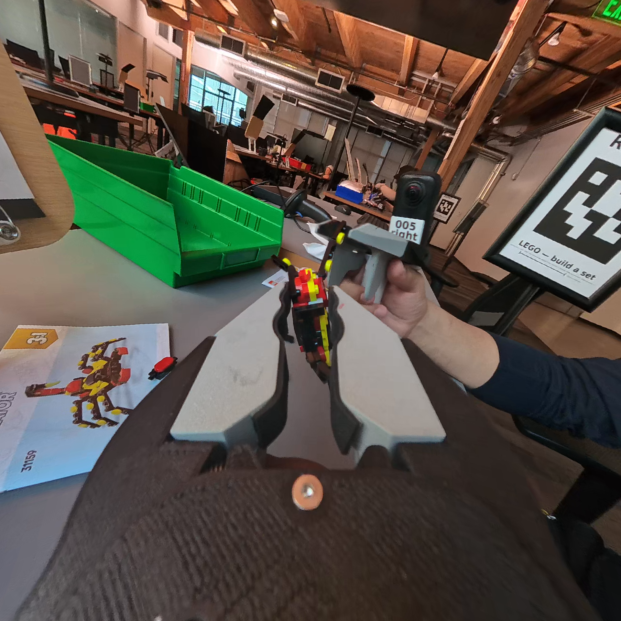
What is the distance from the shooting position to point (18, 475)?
12.9 centimetres

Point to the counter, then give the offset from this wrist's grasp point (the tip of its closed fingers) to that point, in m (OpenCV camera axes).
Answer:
(101, 285), offset (-0.227, -0.012, 0.130)

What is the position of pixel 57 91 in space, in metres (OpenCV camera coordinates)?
(-1.419, -1.227, 1.461)

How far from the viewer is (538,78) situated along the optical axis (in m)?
4.200

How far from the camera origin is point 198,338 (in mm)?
260

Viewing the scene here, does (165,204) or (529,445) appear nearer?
(165,204)

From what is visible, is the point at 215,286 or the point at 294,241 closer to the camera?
the point at 215,286

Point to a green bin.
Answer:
(151, 208)

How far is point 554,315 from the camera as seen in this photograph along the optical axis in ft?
12.257

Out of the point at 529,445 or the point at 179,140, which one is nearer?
the point at 179,140

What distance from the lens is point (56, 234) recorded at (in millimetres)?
233

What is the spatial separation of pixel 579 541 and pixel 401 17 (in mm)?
4232

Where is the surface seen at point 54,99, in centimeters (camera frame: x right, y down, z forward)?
(-124.6, -102.9, 126.8)

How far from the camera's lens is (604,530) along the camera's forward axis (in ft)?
3.571

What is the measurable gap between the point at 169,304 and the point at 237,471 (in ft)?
0.926

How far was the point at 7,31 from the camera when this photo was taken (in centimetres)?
410.4

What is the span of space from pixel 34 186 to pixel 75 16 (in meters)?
7.574

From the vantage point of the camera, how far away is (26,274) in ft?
0.850

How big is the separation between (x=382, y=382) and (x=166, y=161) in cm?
60.7
